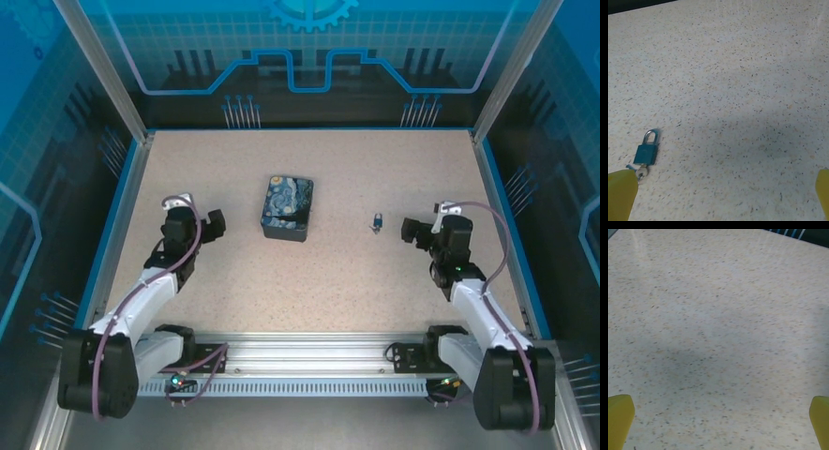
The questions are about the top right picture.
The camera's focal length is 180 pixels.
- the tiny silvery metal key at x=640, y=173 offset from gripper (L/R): 0.103m left
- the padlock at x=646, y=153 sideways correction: 0.097m left
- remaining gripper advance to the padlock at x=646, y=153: 0.109m
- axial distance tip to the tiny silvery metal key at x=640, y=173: 0.094m
